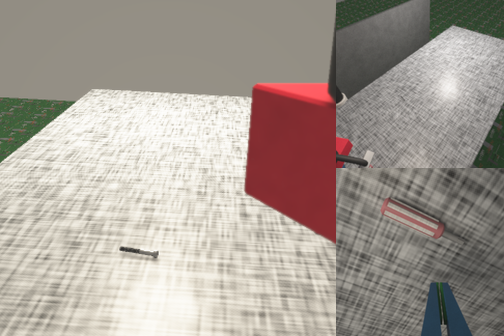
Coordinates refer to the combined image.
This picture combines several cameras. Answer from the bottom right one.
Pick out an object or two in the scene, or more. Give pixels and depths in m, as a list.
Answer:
- screwdriver [416,220]: 0.187 m

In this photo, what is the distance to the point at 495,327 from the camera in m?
0.315

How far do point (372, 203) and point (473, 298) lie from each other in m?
0.209

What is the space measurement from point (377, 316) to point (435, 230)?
0.626 feet

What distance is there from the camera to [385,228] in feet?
0.700

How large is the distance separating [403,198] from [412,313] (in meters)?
0.190

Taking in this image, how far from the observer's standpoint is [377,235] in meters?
0.218

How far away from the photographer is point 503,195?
194 millimetres

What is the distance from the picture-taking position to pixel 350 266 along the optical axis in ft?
0.794

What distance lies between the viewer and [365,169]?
0.179 m

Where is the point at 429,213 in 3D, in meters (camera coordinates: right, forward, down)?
(0.012, 0.204, -0.046)

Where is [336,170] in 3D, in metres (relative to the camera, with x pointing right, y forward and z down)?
(-0.087, 0.180, -0.085)

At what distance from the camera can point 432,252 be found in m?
0.232

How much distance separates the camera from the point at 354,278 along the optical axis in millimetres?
253
